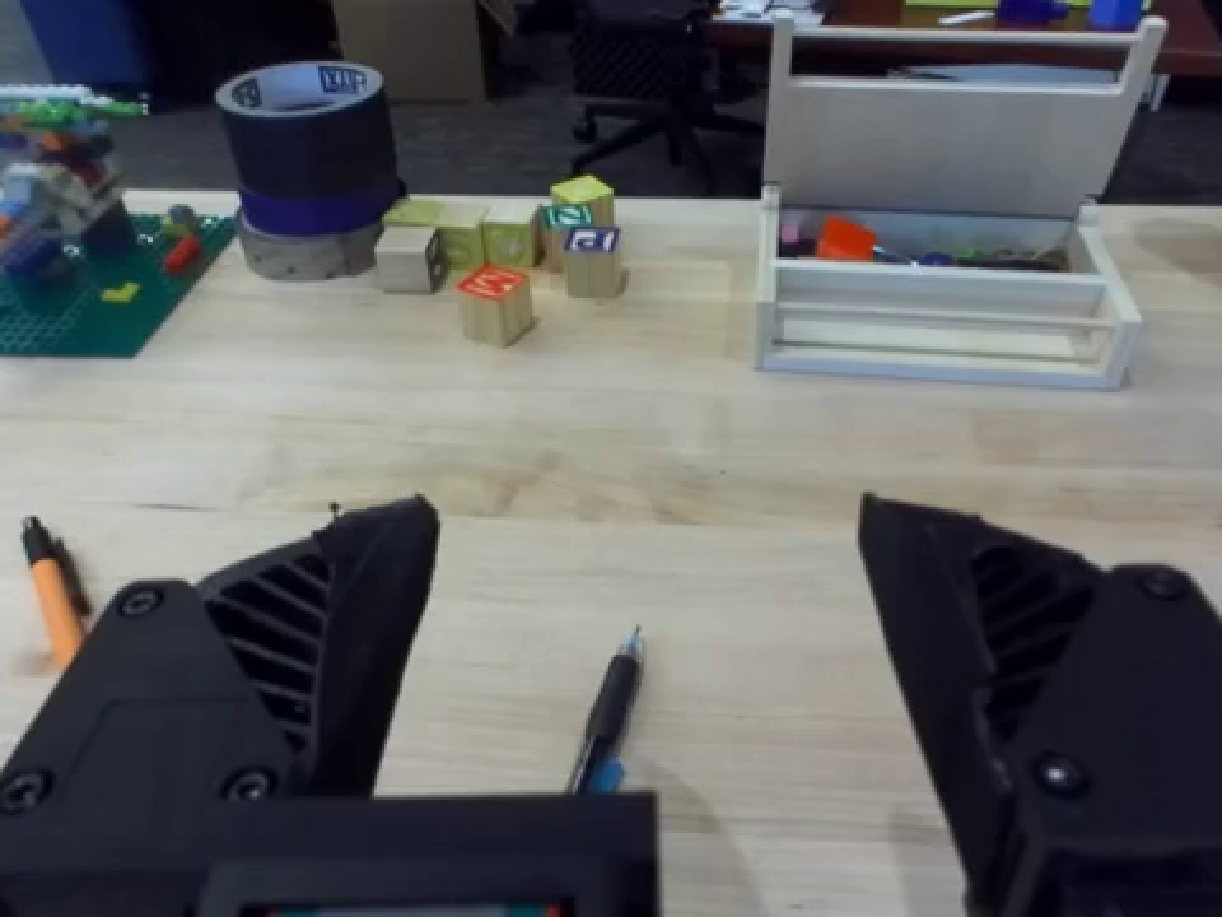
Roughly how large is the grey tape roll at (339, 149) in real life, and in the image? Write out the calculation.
Real span ~ 8.8 cm
Edge pixels: (229, 143), (387, 117)
Span in pixels = sqrt((387 - 229)**2 + (143 - 117)**2) = 160 px
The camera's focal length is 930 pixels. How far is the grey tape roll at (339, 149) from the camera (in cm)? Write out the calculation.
Distance = focal length * real span / span in pixels = 930 * 8.8 / 160 = 51.2 cm
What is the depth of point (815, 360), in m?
0.475
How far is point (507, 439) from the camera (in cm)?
44.3
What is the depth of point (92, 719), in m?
0.116
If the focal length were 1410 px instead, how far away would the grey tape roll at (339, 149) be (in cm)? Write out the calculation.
Distance = focal length * real span / span in pixels = 1410 * 8.8 / 160 = 77.6 cm
